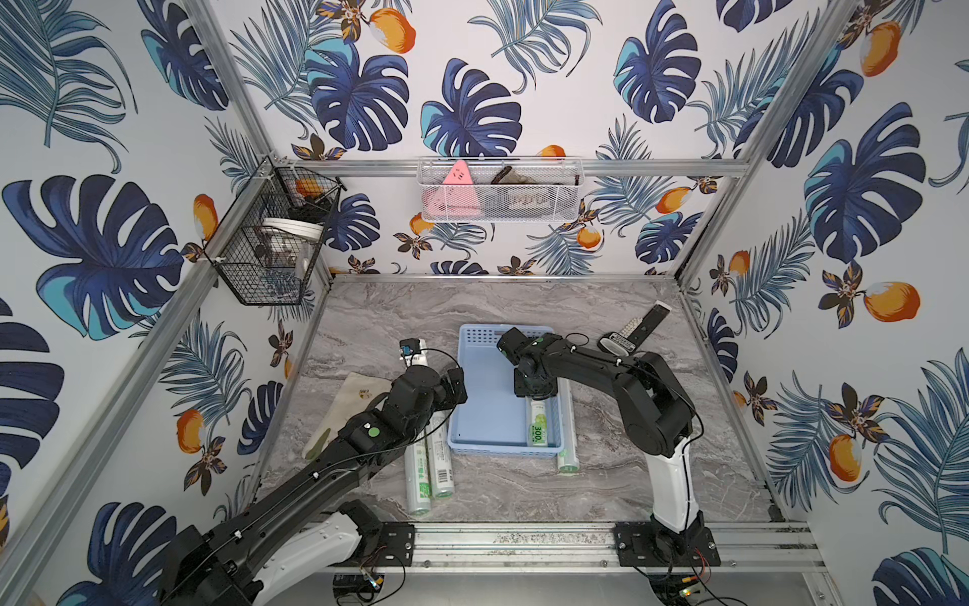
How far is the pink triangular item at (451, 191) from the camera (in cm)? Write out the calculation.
Edge pixels: (451, 166), (451, 216)
Actual span ≈ 11.7 cm
Apparent span = 216 - 166 = 50 px
Focal length ≈ 380 px
Distance from the camera = focal length · actual span / apparent span = 380 · 11.7 / 50 = 88.9 cm
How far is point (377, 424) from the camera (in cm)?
56.4
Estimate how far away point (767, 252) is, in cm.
90.7
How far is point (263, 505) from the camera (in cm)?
45.2
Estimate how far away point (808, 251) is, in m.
0.79
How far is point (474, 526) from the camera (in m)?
0.79
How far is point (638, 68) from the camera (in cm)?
80.5
